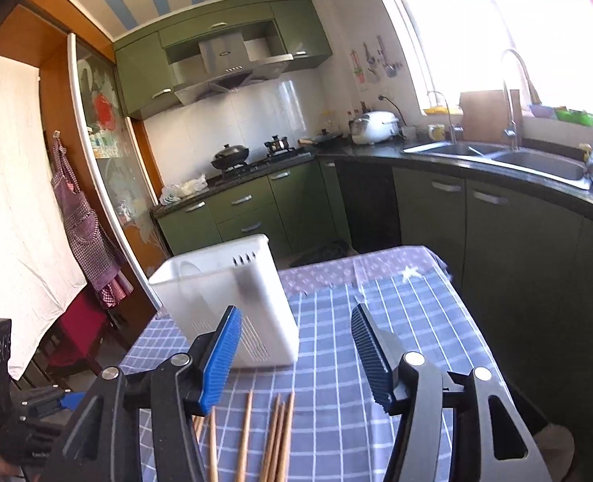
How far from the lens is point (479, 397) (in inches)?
1.88

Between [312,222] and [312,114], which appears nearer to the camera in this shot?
[312,222]

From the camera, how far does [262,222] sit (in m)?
1.83

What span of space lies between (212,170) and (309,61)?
4.330 ft

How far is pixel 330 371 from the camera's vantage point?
0.855ft

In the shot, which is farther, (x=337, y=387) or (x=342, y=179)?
(x=342, y=179)

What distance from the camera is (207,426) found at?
21.7 cm

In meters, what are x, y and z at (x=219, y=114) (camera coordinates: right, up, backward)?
(-0.687, 1.147, -1.941)

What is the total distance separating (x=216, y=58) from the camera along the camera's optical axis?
150.7 cm

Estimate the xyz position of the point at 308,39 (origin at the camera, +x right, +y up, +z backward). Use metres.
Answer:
(0.105, 1.690, -1.559)

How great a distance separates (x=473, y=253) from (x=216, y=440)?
841mm

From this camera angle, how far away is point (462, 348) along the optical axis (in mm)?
220

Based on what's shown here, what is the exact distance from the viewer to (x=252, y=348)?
271 mm

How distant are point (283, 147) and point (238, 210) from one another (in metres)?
0.65

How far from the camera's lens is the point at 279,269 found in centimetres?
199.6

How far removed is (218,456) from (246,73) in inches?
83.35

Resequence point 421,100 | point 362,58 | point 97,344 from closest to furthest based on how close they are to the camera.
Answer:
point 97,344 < point 421,100 < point 362,58

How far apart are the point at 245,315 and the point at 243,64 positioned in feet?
6.16

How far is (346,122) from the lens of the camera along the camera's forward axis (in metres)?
1.95

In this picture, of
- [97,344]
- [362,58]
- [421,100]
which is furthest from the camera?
[362,58]

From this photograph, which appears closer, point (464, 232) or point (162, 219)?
point (464, 232)

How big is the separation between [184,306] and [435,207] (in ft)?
2.81

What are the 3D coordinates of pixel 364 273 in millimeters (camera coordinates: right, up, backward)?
(120, -57, -419)
